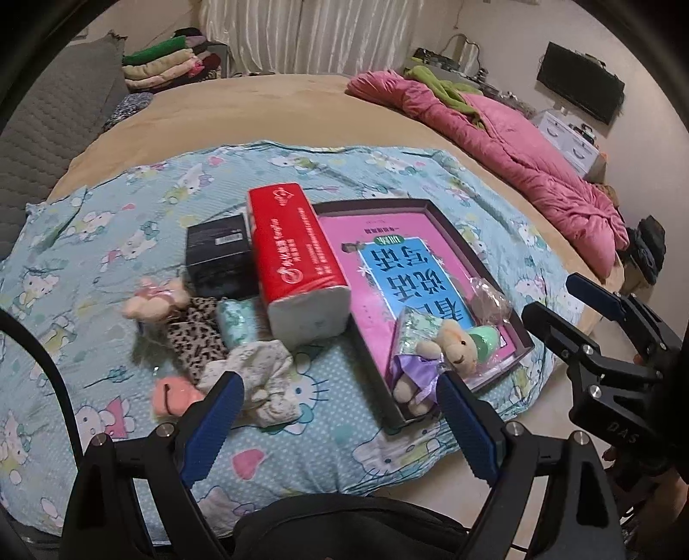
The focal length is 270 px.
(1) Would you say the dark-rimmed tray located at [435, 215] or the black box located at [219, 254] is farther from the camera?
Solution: dark-rimmed tray
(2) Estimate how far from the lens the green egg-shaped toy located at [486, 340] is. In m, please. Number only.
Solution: 0.261
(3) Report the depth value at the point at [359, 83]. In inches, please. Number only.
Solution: 34.6
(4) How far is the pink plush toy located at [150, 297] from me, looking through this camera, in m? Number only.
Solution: 0.199
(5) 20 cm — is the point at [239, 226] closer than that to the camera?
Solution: no
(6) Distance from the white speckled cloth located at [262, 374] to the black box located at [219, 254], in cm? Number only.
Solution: 13.7
